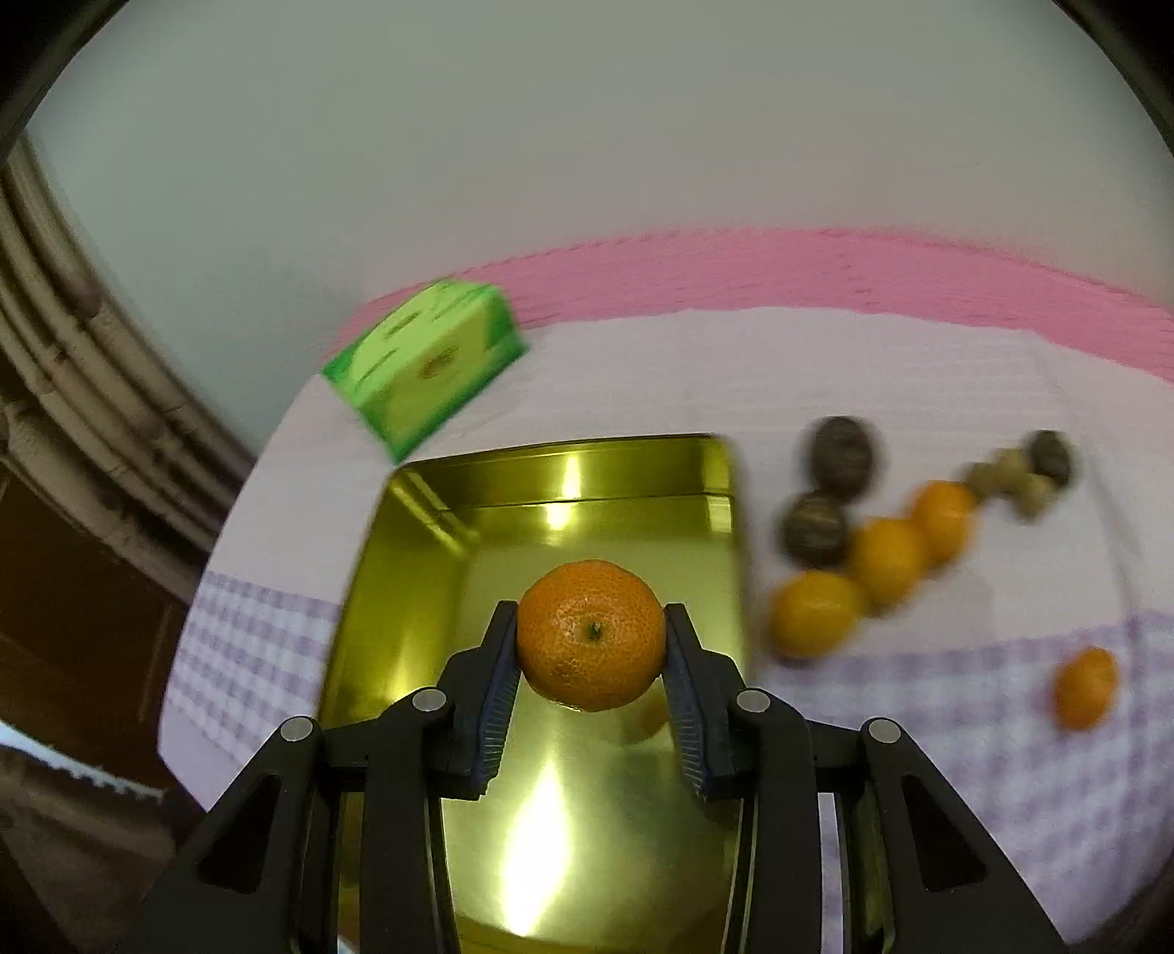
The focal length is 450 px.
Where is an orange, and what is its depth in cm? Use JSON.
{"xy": [588, 621], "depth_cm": 9.8}
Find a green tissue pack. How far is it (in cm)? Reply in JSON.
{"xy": [450, 339], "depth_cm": 27.1}
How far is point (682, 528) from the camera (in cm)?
20.9
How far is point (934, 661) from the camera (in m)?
0.141
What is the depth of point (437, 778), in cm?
6.4
